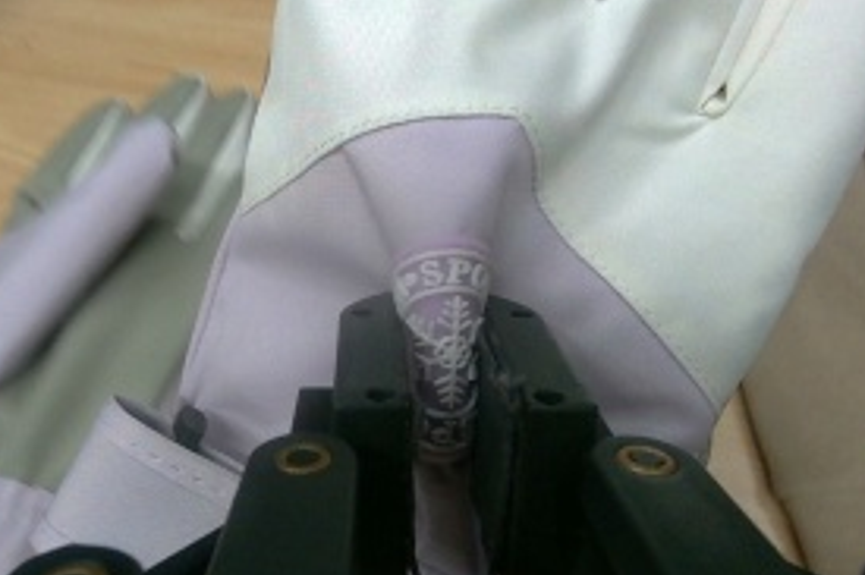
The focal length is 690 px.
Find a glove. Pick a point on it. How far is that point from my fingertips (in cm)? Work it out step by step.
Where the fingertips would meet: at (420, 375), depth ≈ 11.2 cm
Glove: at (561, 133), depth ≈ 10.3 cm
Ahead = object depth - fingertip depth = 10.3 - 11.2 = -0.9 cm
Right of the fingertips ≈ 2.1 cm
Down from the fingertips ≈ -3.7 cm
Straight-line distance = √(ahead² + right² + down²) = √((-0.9)² + 2.1² + (-3.7)²) = 4.3 cm
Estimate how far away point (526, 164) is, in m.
0.100
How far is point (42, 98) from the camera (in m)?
0.335
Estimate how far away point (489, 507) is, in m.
0.084
